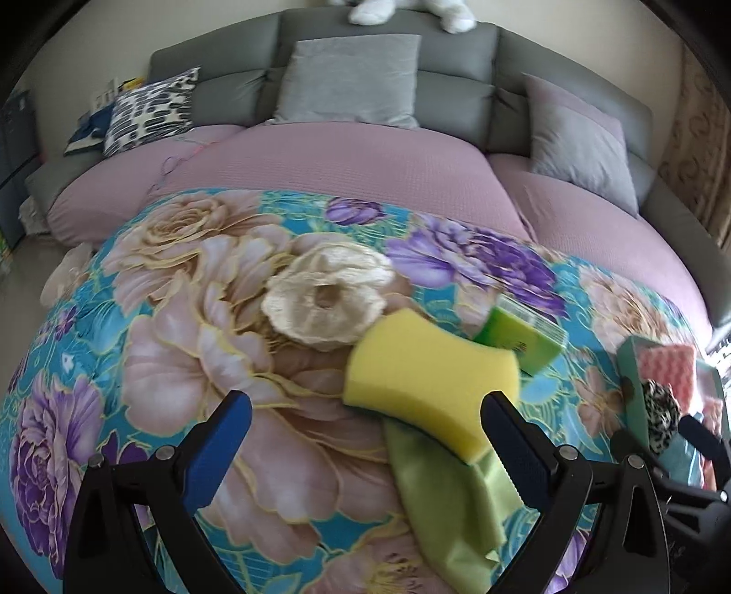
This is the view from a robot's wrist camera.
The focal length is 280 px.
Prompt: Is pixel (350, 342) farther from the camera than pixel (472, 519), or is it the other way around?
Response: For pixel (350, 342) versus pixel (472, 519), the deeper object is pixel (350, 342).

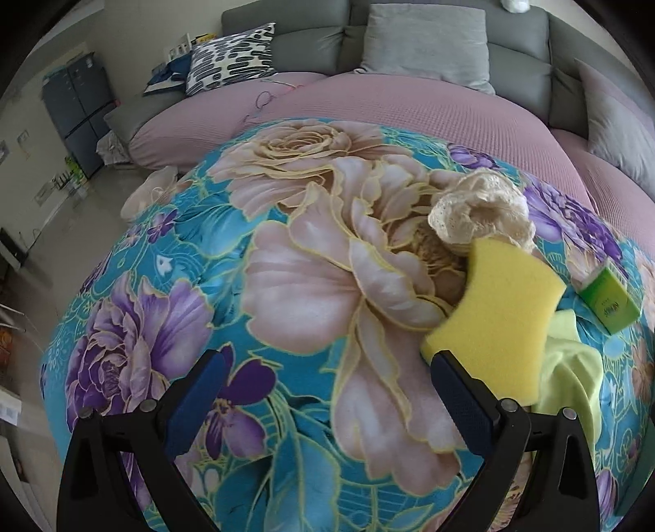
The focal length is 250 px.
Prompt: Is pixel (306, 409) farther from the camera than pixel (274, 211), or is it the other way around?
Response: For pixel (306, 409) versus pixel (274, 211), the deeper object is pixel (274, 211).

